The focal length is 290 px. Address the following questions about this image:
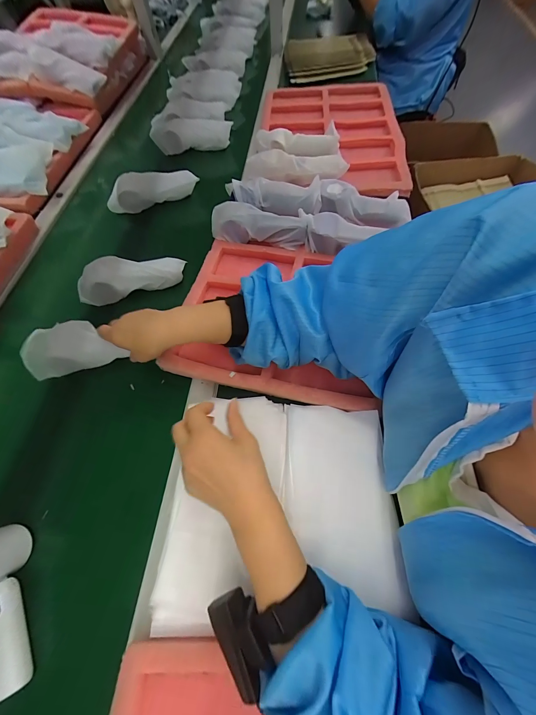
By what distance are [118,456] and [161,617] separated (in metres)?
0.233

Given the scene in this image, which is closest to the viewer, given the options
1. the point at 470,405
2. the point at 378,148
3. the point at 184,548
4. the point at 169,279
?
the point at 470,405

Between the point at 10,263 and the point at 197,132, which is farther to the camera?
the point at 197,132

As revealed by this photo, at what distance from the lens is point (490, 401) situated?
0.183 meters

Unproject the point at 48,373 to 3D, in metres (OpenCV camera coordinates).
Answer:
(-0.331, 0.024, 0.434)

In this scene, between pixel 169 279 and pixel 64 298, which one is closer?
pixel 169 279

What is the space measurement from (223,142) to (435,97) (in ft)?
3.219

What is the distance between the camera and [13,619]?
0.306 meters

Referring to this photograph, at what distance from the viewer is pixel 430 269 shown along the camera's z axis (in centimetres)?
22.5

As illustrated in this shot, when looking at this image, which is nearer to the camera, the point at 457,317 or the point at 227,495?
the point at 457,317

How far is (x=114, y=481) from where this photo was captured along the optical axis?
17.53 inches

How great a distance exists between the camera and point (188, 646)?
0.917ft

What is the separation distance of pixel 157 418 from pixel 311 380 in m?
0.263

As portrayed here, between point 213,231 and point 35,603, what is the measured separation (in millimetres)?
591

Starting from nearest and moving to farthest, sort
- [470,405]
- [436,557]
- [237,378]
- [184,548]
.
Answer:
1. [470,405]
2. [436,557]
3. [184,548]
4. [237,378]

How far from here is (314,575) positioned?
25.8 centimetres

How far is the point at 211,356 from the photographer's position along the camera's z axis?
0.438 metres

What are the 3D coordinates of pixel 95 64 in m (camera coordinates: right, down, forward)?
(-0.447, -0.760, 0.748)

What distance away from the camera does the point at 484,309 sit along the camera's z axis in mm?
192

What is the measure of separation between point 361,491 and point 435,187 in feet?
3.633

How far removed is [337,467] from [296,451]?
58mm

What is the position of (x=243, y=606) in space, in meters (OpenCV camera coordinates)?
(-0.022, 0.224, 0.259)

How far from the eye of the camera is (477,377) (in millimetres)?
192
